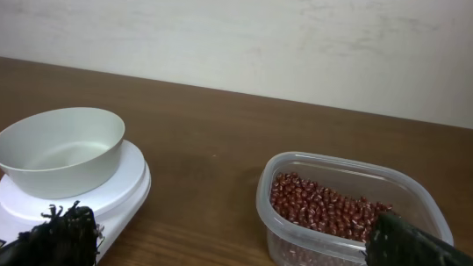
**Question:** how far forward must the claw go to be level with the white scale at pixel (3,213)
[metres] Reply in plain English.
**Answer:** Moving straight along its axis, the tool tip reaches the level of the white scale at pixel (3,213) after 0.139 metres.

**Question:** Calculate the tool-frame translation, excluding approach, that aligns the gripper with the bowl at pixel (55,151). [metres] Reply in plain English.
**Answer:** To center the bowl at pixel (55,151) on the tool axis, the gripper moves 0.216 metres left and 0.101 metres down.

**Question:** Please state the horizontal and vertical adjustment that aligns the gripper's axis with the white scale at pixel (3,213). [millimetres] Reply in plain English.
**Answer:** To line the gripper up with the white scale at pixel (3,213) in its own frame, it should move 229 millimetres left and 126 millimetres down.

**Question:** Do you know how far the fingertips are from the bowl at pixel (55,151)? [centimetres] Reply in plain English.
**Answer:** The bowl at pixel (55,151) lies roughly 32.1 centimetres from the fingertips.

